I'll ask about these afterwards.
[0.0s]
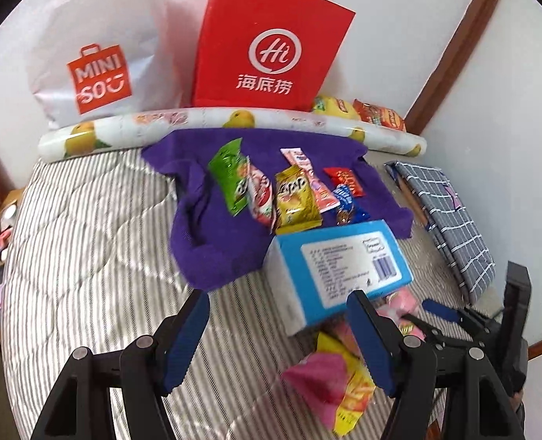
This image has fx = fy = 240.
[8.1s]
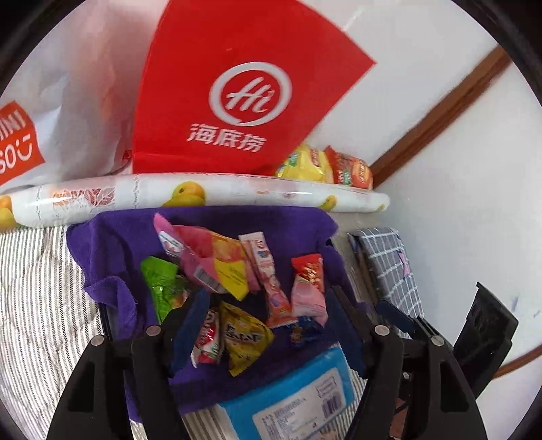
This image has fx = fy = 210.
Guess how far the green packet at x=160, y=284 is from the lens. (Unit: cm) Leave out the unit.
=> 15.8
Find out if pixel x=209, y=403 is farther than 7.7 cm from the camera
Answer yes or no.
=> yes
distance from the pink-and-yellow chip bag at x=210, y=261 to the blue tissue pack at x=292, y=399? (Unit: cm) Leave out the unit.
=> 15.7
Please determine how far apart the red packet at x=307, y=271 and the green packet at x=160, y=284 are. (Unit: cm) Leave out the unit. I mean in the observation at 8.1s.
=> 19.1
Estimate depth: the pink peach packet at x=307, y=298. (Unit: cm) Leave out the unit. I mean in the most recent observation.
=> 24.4
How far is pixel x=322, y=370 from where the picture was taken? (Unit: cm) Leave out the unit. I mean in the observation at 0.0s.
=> 15.7
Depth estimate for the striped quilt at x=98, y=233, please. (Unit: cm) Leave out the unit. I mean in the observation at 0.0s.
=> 23.0
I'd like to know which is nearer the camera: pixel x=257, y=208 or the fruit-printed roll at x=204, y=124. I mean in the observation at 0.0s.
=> pixel x=257, y=208
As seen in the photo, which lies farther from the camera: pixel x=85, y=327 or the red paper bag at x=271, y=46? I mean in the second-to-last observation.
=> red paper bag at x=271, y=46
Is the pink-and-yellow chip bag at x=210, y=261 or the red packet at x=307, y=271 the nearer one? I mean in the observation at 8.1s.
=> pink-and-yellow chip bag
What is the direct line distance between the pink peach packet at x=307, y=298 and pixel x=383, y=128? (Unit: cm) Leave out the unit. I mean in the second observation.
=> 52.9
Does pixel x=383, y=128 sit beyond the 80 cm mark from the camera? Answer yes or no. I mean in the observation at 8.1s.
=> no
